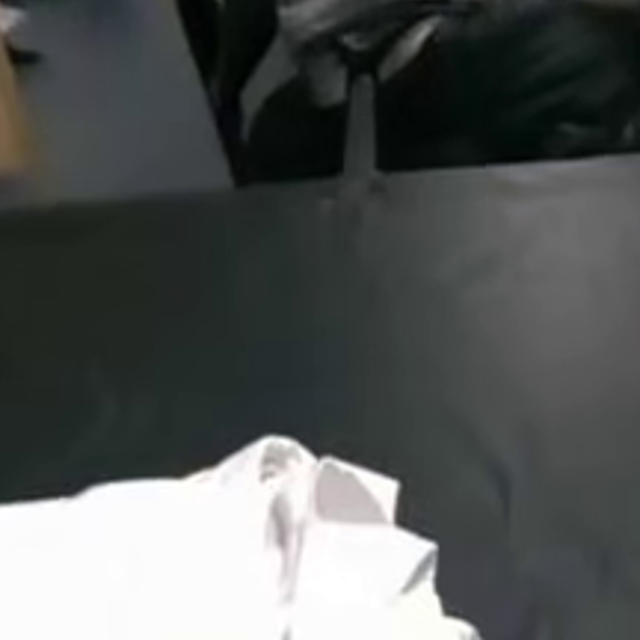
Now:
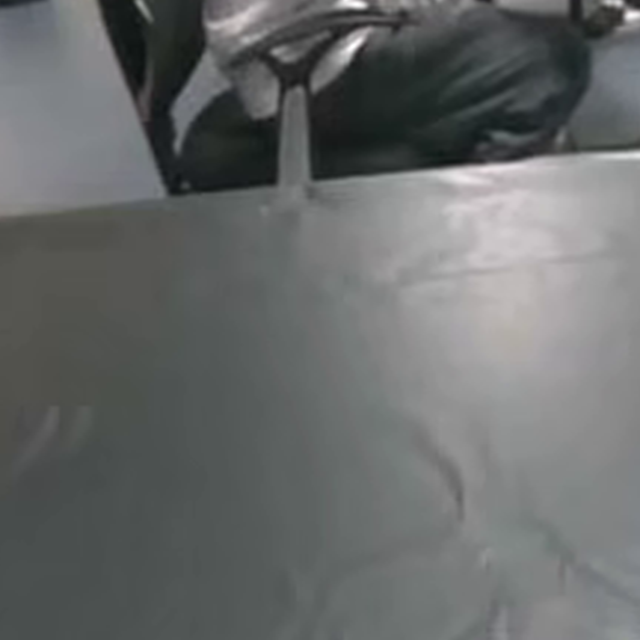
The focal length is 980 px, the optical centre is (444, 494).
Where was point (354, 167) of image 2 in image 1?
[418, 159]
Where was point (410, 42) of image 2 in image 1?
[479, 33]
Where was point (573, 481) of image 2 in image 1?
[620, 490]
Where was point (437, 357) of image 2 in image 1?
[490, 358]
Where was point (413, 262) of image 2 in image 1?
[472, 261]
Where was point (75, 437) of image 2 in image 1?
[132, 424]
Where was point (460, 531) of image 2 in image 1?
[505, 536]
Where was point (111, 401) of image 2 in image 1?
[168, 390]
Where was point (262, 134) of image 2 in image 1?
[329, 123]
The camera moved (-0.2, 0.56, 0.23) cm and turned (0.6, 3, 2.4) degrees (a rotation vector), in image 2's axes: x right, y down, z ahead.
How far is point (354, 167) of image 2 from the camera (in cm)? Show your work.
Match in image 1: (418, 159)
Lens distortion: small
Without the rotation = (418, 159) rotated by (-0.6, -3, -2.4) degrees = (353, 172)
Parallax in y = 172 − 167 = 5 px, too small to triangulate
Estimated depth ≈ 164.5 cm
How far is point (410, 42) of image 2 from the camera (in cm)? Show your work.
Match in image 1: (479, 33)
Lens distortion: small
Without the rotation = (479, 33) rotated by (-0.6, -3, -2.4) degrees = (409, 45)
Parallax in y = 45 − 42 = 3 px, too small to triangulate
Estimated depth ≈ 157.3 cm
